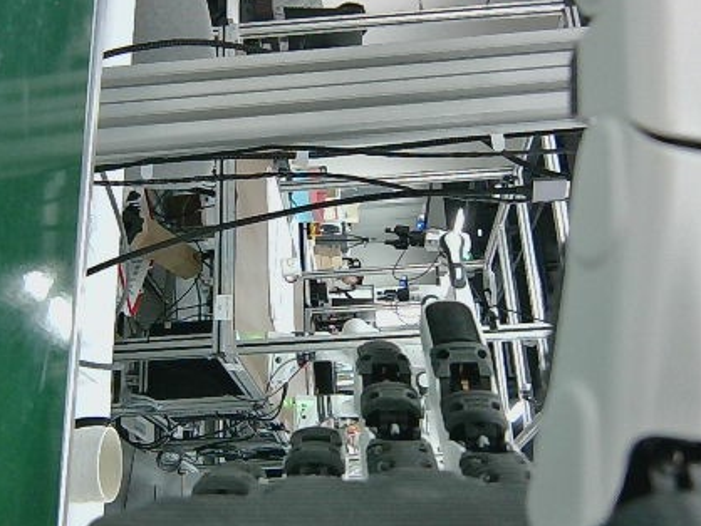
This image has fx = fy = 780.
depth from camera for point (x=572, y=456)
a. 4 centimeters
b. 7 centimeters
b. 7 centimeters
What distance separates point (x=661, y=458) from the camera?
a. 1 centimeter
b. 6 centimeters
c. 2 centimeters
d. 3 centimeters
b. 6 centimeters
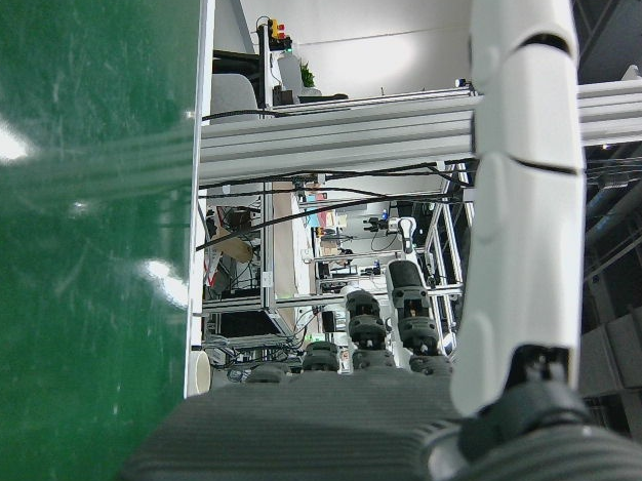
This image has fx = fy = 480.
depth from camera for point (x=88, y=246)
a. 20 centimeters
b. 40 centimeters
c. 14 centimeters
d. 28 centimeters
a. 20 centimeters
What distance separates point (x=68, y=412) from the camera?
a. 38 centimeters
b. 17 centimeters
b. 17 centimeters
